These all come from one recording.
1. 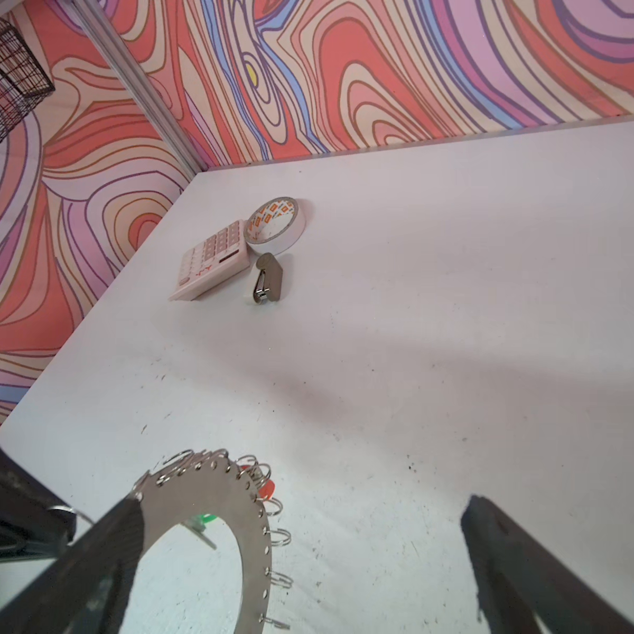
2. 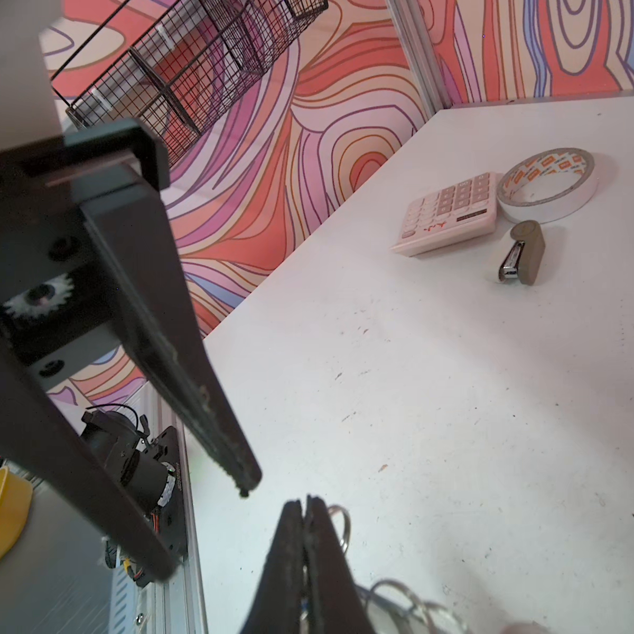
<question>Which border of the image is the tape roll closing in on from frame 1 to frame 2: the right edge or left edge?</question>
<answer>right edge</answer>
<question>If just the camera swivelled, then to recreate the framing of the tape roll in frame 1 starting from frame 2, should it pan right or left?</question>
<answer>right</answer>
